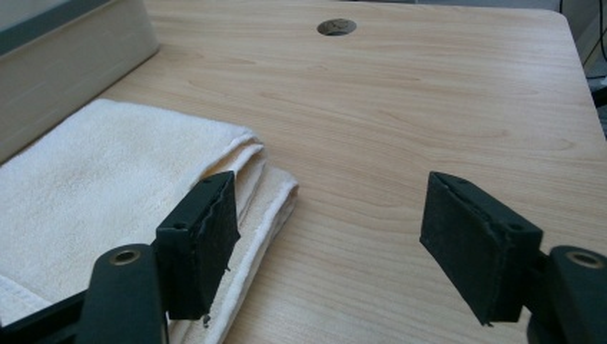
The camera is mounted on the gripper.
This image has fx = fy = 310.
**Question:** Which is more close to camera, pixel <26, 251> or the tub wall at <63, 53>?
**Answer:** pixel <26, 251>

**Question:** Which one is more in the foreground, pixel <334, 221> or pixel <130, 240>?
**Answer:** pixel <130, 240>

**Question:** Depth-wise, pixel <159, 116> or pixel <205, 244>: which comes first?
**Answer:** pixel <205, 244>

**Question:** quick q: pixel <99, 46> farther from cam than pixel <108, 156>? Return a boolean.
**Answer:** True

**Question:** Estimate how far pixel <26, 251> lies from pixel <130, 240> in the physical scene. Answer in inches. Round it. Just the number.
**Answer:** 2

